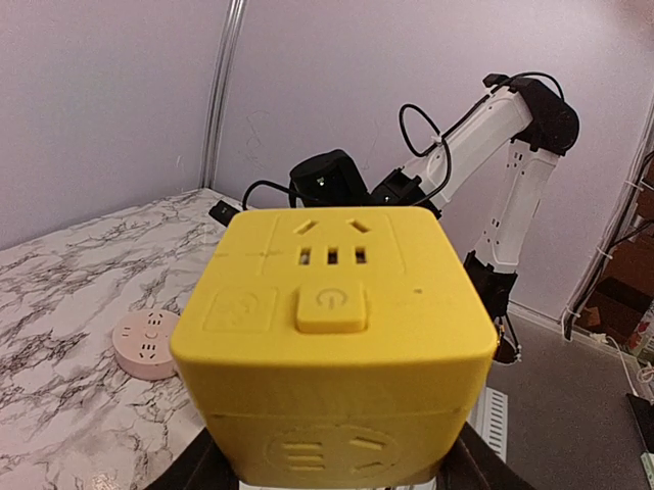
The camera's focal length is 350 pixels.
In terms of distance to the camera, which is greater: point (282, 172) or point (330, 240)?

point (282, 172)

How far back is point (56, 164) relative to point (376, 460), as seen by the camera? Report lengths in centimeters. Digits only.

44.3

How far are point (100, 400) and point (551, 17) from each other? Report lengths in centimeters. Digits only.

96.6

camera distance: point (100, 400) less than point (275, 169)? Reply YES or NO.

YES

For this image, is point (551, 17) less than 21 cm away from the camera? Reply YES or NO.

NO

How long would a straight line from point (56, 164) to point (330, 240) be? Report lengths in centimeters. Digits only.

71.2

